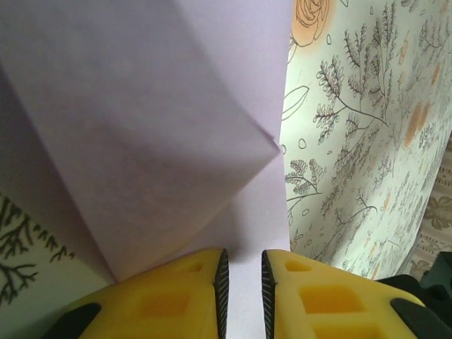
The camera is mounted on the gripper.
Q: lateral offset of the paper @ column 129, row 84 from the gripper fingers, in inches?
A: Left by 0.8 inches.
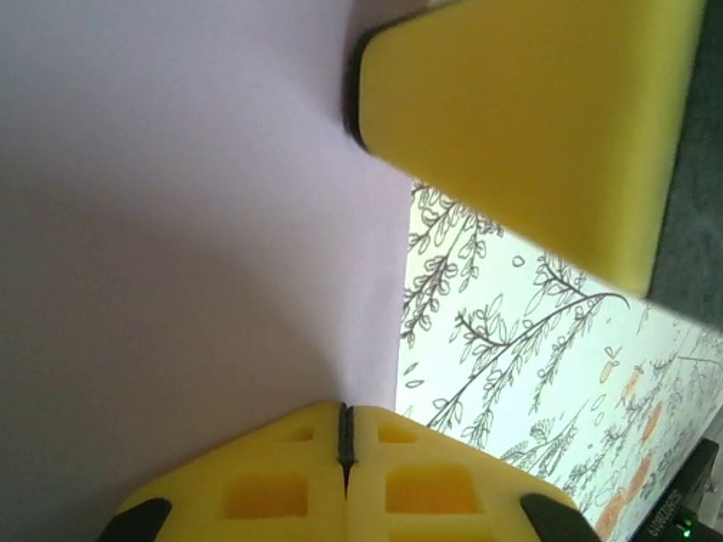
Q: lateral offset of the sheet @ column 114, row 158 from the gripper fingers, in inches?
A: Left by 0.9 inches.
